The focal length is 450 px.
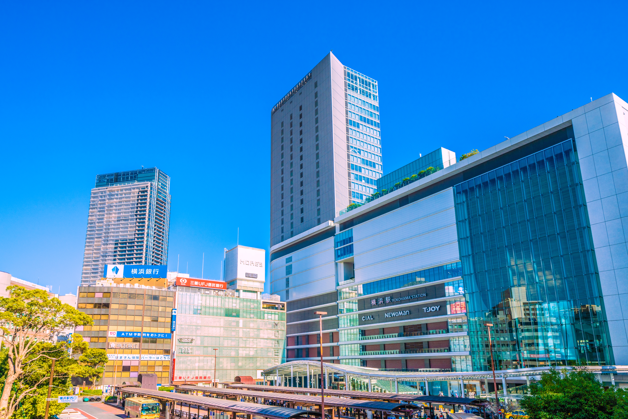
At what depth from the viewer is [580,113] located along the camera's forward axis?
64.2 metres

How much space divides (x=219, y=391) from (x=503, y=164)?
58231 mm

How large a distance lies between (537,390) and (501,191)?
4279 centimetres

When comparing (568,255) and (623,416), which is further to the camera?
(568,255)

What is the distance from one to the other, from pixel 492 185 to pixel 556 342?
26384 millimetres

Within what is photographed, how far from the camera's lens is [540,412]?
32.4 meters

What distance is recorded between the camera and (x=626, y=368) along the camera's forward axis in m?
50.4

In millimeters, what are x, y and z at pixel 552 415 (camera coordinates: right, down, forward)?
(16845, 14528, 31656)

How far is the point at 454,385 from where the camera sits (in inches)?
2955

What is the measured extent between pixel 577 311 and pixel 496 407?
67.2 feet

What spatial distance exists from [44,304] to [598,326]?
65.8m

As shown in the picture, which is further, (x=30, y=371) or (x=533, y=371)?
(x=533, y=371)

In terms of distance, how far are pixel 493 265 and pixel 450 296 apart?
35.6 ft

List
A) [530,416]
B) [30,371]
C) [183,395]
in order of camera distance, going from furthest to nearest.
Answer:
1. [183,395]
2. [30,371]
3. [530,416]

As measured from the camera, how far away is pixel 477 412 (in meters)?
51.6

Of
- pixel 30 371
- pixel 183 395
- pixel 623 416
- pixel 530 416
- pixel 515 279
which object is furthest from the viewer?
pixel 515 279

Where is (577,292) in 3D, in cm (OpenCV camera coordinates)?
(3553, 1111, 6038)

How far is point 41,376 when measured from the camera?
4859 centimetres

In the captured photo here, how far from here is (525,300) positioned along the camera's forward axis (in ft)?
218

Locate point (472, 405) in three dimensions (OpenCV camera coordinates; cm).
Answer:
(1713, 2121, 4850)

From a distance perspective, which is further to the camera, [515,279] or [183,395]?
[515,279]

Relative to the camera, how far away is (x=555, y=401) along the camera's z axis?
32.1m

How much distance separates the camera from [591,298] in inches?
2312
